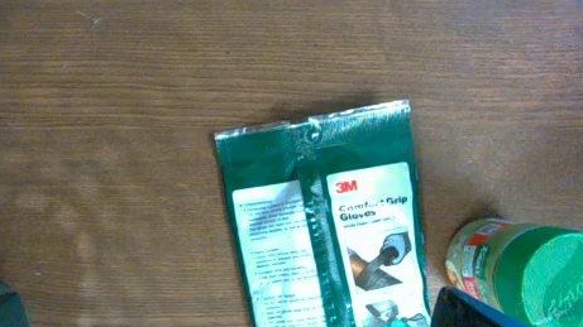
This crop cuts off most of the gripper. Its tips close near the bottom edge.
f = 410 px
- Is the target, the green glove pack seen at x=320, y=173, left or right of where the fingers are?
- right
- Tell me how far the end effector's fingertips are from the green-lidded jar. Answer in cm.
- 22.4 cm
- What is the distance between the camera and the green glove pack? Answer in cm.
- 29.9 cm
